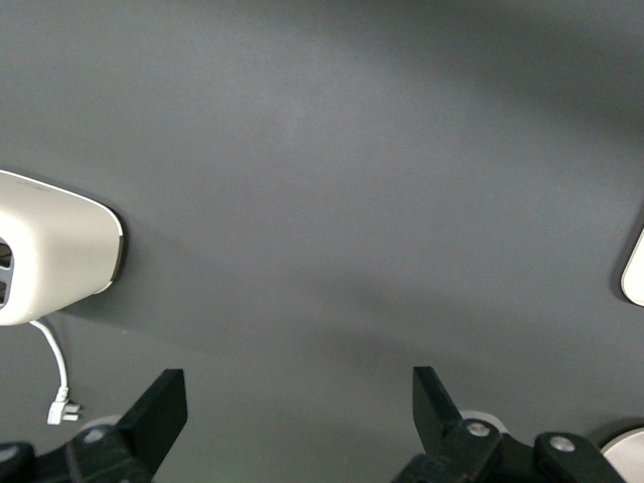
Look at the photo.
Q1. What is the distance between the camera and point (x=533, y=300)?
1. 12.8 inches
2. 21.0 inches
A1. 2.

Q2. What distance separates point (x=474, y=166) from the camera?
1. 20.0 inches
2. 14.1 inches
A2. 1.

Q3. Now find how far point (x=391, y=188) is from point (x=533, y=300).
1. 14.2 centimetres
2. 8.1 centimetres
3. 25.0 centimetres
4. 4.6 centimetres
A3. 3.

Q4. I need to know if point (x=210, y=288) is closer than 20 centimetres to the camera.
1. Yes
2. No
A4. 2.

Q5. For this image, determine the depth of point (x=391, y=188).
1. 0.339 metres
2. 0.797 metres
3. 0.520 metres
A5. 3.

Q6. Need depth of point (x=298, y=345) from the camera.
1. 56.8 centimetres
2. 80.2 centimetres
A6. 1.

